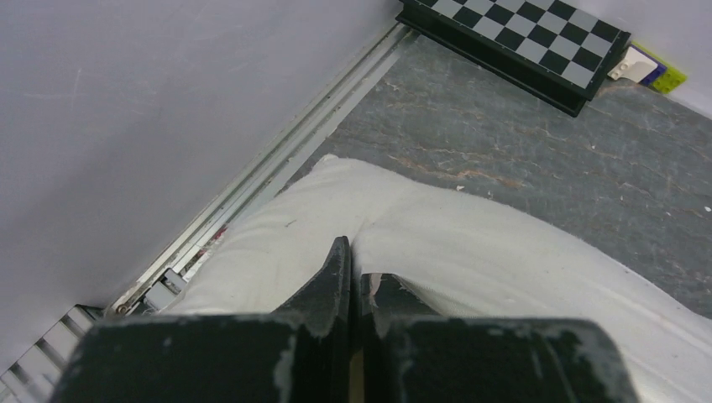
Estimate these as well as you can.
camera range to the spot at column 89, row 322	15.4 inches
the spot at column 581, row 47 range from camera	20.5 inches
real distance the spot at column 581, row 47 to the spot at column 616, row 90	3.5 inches
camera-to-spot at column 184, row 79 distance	13.4 inches
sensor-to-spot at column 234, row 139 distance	17.9 inches
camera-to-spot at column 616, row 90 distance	21.2 inches
